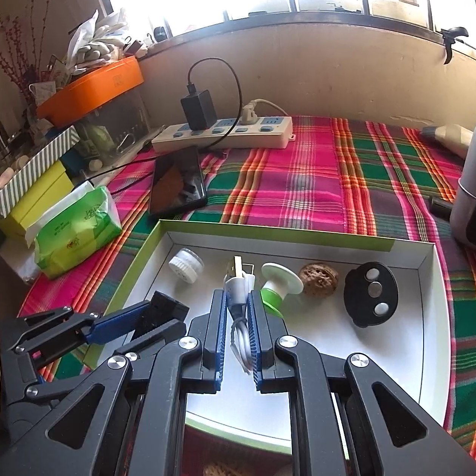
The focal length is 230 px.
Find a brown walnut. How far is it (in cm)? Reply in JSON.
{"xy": [320, 280], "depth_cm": 14.8}
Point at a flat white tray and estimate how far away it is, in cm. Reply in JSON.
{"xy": [424, 325], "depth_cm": 12.0}
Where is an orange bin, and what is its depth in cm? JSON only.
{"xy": [91, 88], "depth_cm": 30.6}
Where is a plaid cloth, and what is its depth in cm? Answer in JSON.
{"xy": [311, 182], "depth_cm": 24.7}
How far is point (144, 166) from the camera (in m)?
0.384
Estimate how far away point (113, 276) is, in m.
0.225
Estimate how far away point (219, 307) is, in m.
0.103
